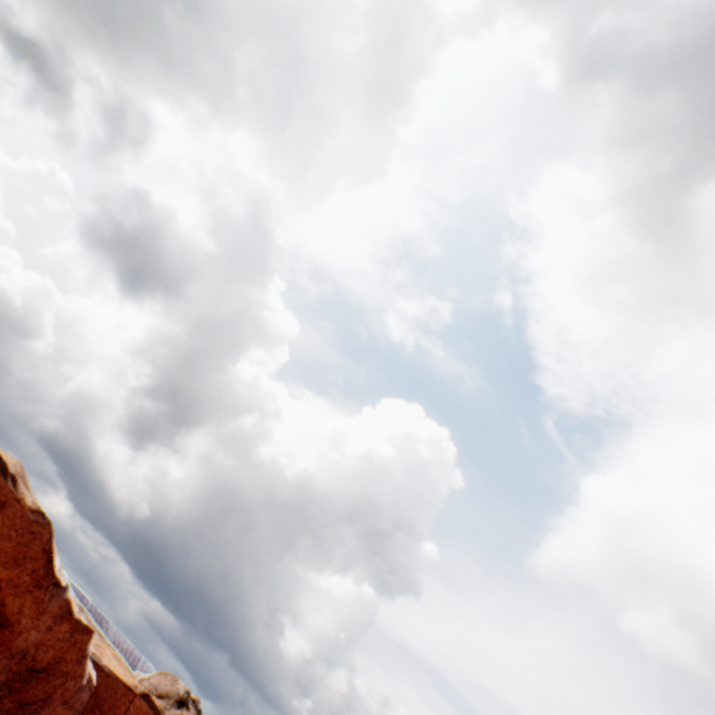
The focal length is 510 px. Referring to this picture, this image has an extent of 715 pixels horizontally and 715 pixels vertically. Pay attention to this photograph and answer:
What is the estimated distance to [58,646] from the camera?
2045 cm

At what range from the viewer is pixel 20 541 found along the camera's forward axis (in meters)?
15.5

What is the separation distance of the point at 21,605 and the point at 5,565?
2.44m

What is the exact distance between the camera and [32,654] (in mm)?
19300

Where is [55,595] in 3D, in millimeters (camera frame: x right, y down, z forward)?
(-11415, 8922, 18393)

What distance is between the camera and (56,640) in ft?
66.0

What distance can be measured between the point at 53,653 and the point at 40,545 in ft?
24.6

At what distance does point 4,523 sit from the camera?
14705 millimetres

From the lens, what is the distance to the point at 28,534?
1569 cm

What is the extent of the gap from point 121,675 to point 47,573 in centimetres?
2449

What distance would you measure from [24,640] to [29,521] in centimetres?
600

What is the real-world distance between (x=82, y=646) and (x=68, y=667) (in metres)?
1.05

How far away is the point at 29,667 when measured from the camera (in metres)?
19.8

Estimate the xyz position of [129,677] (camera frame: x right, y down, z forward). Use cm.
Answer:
(-1772, 2452, 3822)

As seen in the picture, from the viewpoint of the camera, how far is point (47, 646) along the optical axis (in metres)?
19.8

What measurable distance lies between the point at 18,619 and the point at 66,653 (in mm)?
5563

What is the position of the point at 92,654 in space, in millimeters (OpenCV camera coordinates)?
(-18073, 20062, 33388)

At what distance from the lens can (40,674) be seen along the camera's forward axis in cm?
2064
